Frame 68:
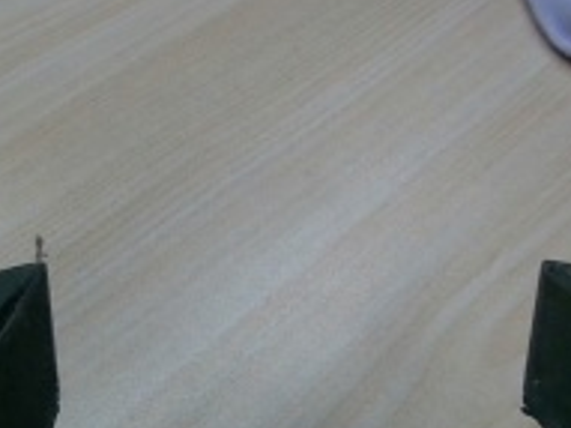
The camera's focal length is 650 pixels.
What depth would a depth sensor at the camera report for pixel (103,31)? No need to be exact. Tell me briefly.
About 20 centimeters from the camera.
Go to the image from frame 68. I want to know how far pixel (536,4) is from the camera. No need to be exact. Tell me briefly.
Maybe 21 centimeters.
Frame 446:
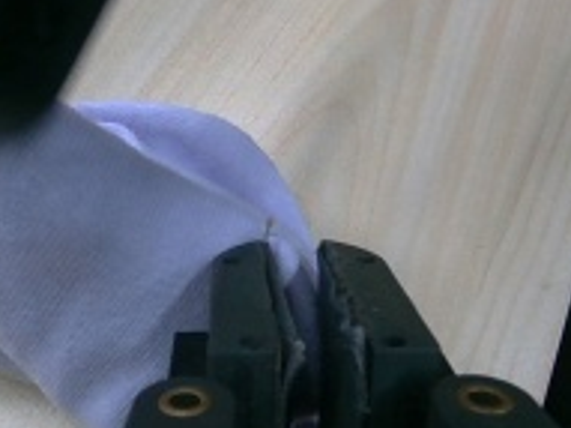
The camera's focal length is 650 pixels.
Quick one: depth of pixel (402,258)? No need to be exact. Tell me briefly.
Approximately 14 centimeters.
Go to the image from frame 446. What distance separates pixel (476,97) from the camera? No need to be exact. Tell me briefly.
It's 17 centimeters away.
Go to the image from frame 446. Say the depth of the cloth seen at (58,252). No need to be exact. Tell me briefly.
9 centimeters or so.
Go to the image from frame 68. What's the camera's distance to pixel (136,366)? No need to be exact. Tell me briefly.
Roughly 14 centimeters.
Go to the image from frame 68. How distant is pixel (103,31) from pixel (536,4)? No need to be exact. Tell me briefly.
14 centimeters or so.
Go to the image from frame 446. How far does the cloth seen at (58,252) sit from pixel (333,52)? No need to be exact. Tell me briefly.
It comes to 10 centimeters.
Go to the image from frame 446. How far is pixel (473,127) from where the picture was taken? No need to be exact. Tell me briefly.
Somewhere near 17 centimeters.
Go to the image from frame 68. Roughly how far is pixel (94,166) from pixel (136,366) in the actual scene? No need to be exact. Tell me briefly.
6 centimeters
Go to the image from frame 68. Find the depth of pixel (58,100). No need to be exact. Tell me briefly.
18 centimeters.
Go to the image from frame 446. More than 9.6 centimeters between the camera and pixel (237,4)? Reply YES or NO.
YES
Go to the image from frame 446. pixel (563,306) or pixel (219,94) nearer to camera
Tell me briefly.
It's pixel (563,306).
